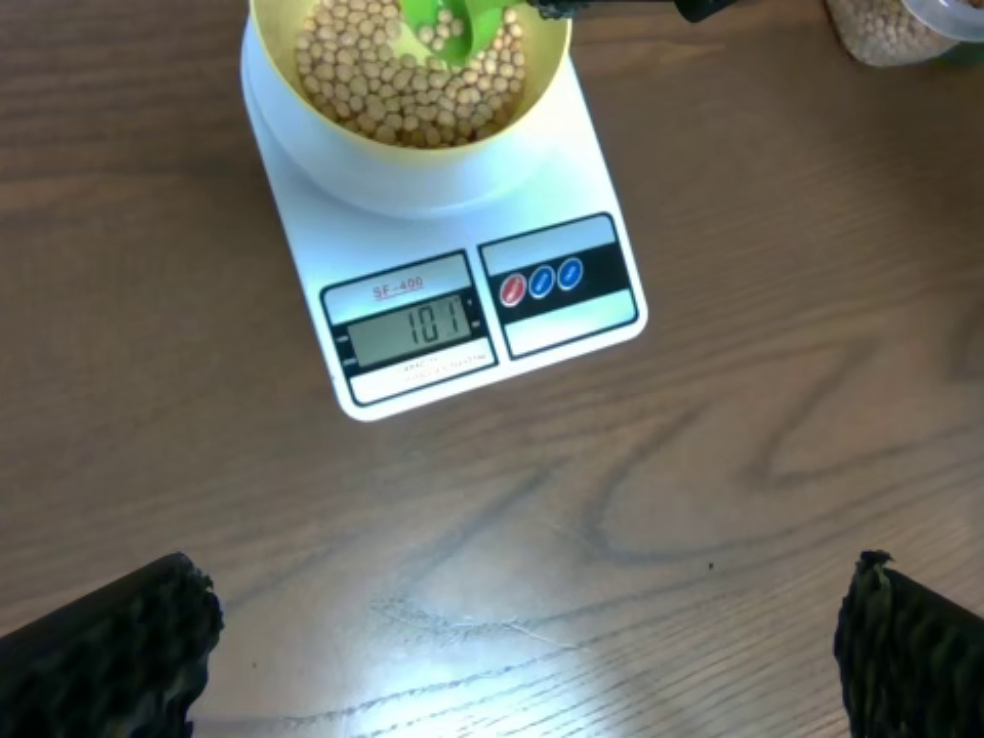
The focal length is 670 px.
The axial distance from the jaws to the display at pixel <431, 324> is 21.1 centimeters.
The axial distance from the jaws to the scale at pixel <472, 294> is 22.0 centimeters.
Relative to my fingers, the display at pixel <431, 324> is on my left.
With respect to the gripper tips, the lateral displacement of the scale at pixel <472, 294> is 2.8 centimeters left.
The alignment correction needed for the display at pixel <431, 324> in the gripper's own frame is 4.6 centimeters left and 4.3 centimeters down.
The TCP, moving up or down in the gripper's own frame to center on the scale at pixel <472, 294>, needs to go 3.2 centimeters down.
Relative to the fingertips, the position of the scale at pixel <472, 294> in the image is higher.
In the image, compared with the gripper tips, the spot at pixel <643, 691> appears lower.
